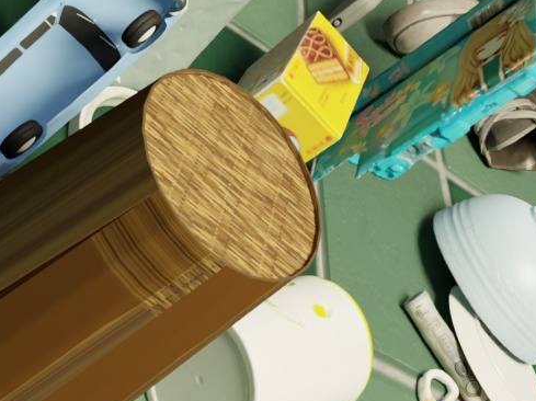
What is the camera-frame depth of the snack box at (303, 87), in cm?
72.8
